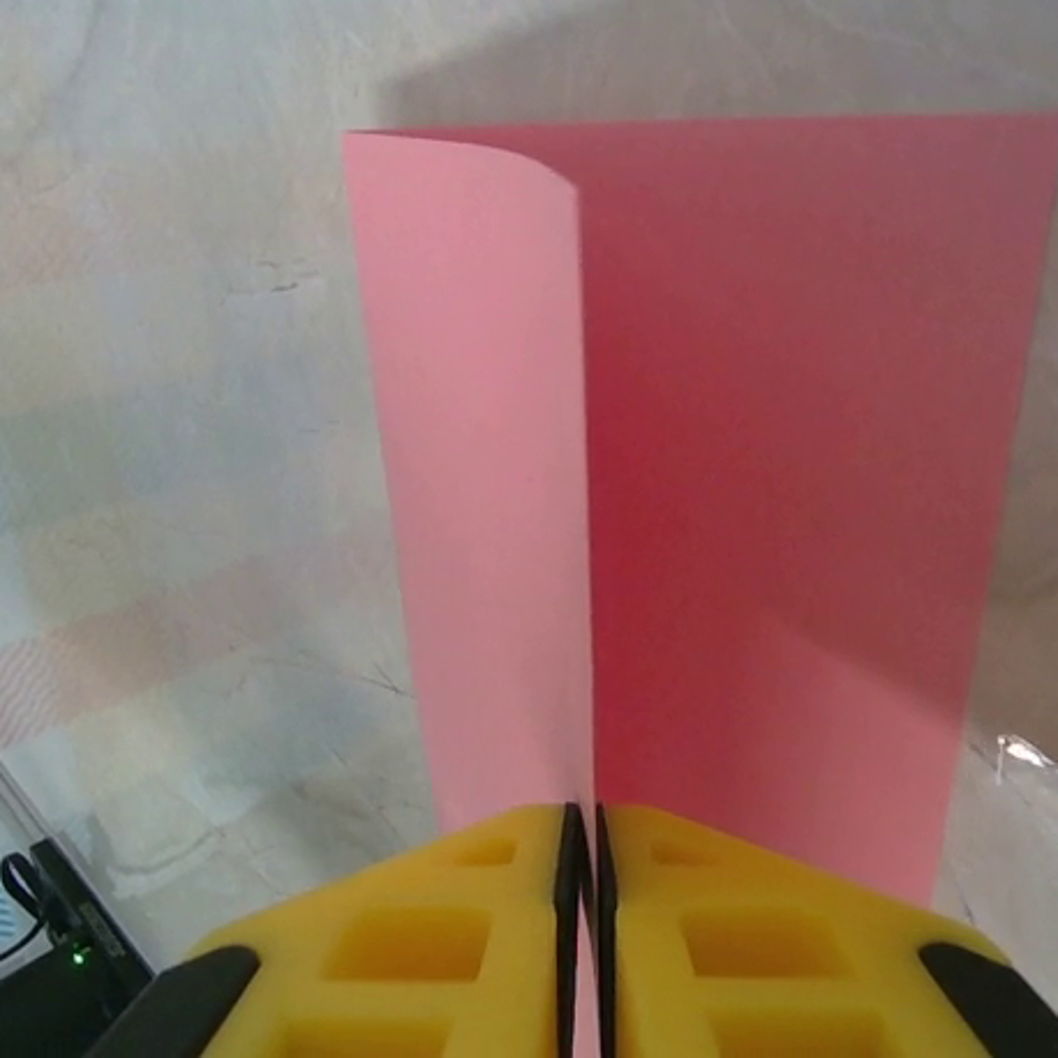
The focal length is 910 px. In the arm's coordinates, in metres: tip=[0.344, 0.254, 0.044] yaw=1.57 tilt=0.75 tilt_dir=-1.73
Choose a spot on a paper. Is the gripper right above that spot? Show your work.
Paper: pixel (814, 285)
Spot straight below the gripper: (757, 714)
Gap right in the image ≈ 0.005 m
Gap up in the image ≈ 0.054 m
Image right, in the arm's axes = (cos(yaw), sin(yaw)) = (cos(1.57), sin(1.57)) = (0.001, 1.000)
Image up, in the arm's axes = (-sin(yaw), cos(yaw)) = (-1.000, 0.001)
Move = gap right × image right + gap up × image up = 0.005 × (0.001, 1.000) + 0.054 × (-1.000, 0.001) = (-0.054, 0.005) m
Goal = tip + move = (0.344, 0.254) + (-0.054, 0.005) = (0.290, 0.259) m
Length of the move = √((-0.054)² + 0.005²) = 0.054 m
Lined up (within 0.02 m)? 0.054 ≥ 0.02, so no
